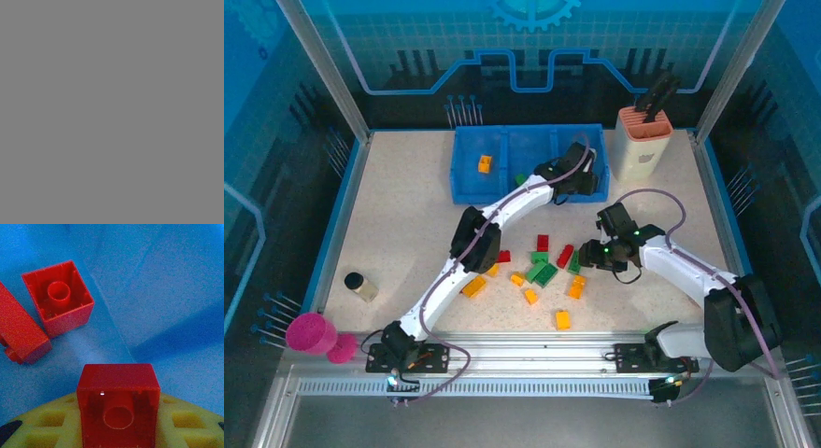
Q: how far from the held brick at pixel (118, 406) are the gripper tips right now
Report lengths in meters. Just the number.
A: 0.025
